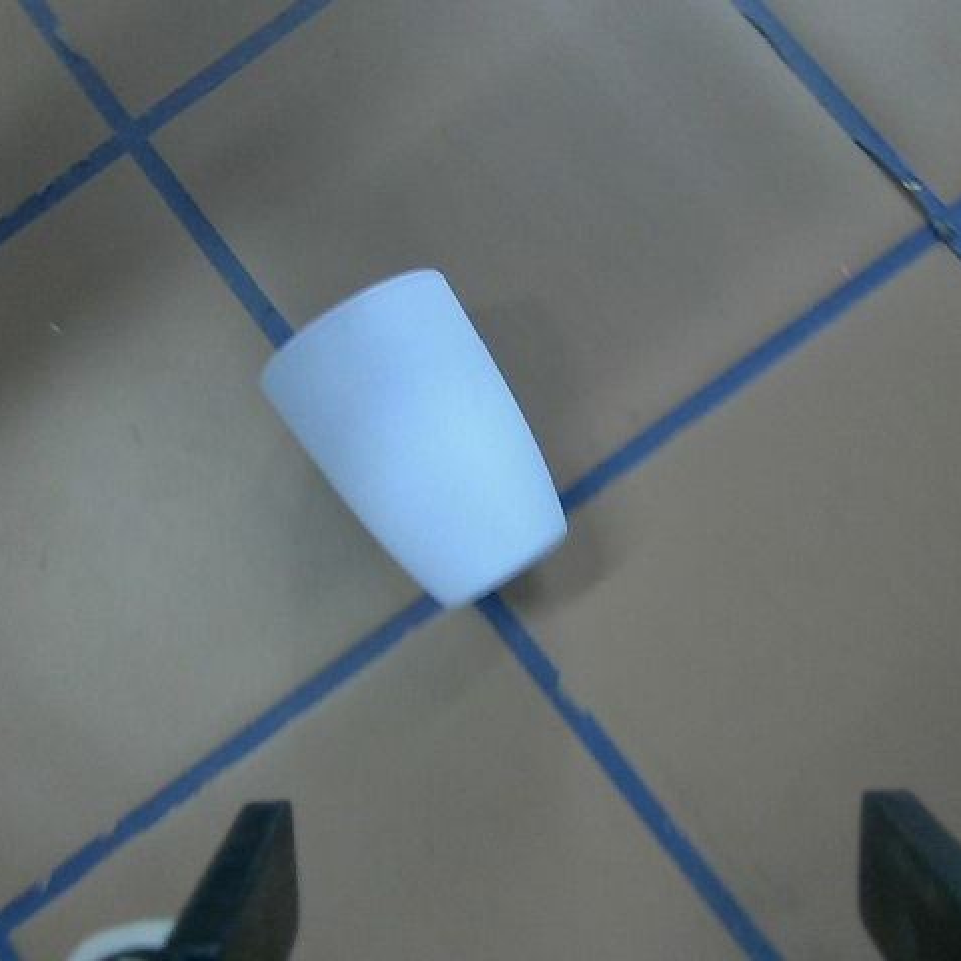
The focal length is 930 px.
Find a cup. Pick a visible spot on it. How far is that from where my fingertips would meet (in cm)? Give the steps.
Where the fingertips would meet: pixel (571, 818), depth ≈ 16.0 cm
Cup: pixel (389, 389), depth ≈ 30.5 cm
Ahead = object depth - fingertip depth = 30.5 - 16.0 = 14.5 cm
Right of the fingertips ≈ -4.9 cm
Down from the fingertips ≈ -8.9 cm
Straight-line distance = √(ahead² + right² + down²) = √(14.5² + (-4.9)² + (-8.9)²) = 17.7 cm
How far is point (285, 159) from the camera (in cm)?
39.4
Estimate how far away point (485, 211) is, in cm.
38.7
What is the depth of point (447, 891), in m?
0.36
